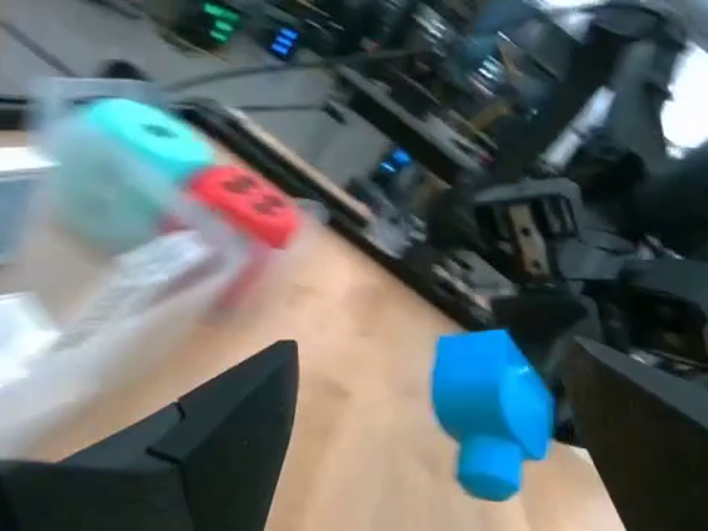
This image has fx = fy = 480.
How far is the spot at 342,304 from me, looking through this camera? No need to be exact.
It's about 0.50 m away.
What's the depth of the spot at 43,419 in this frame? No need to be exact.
I'd estimate 0.23 m.
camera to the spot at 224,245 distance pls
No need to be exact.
Looks like 0.30 m.
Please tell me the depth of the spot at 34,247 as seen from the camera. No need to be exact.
Its depth is about 0.31 m.
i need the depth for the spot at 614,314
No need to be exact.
Depth: 0.25 m.
